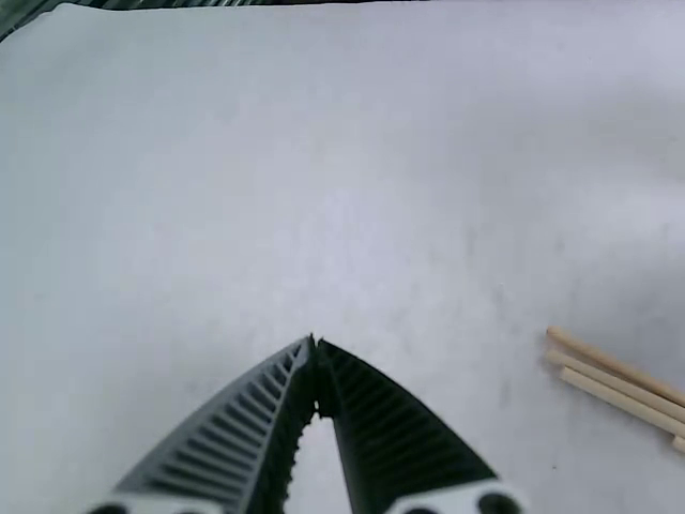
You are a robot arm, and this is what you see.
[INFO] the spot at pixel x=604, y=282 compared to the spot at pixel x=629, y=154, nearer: the spot at pixel x=604, y=282
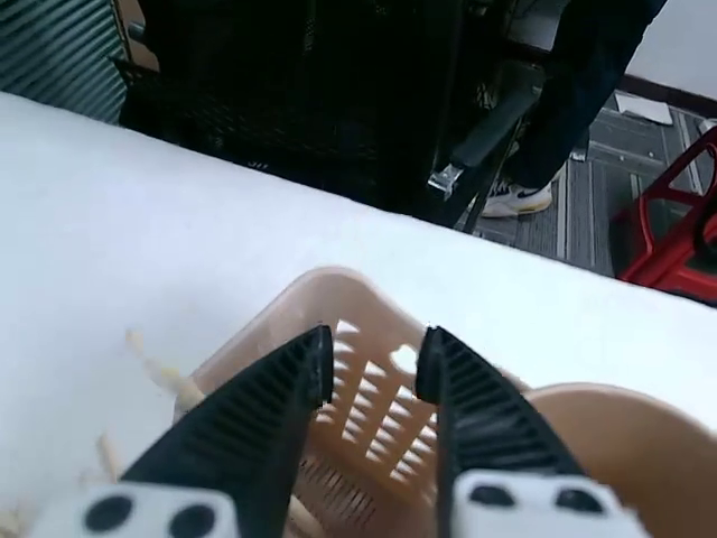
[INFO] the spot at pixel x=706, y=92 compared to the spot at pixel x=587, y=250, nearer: the spot at pixel x=587, y=250
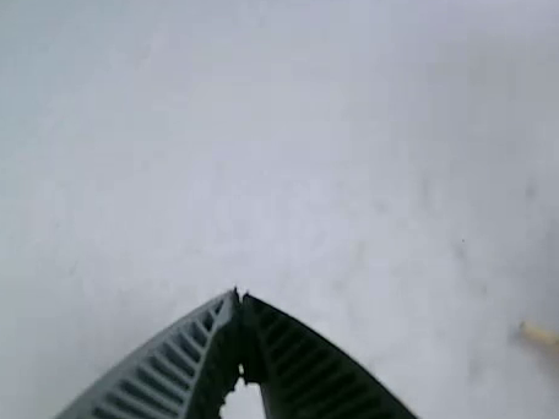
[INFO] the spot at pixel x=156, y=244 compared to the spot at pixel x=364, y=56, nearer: the spot at pixel x=156, y=244
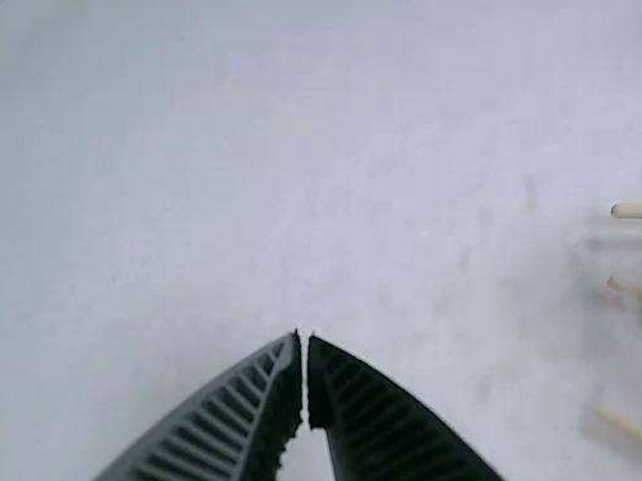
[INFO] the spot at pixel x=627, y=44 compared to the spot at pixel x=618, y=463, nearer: the spot at pixel x=618, y=463
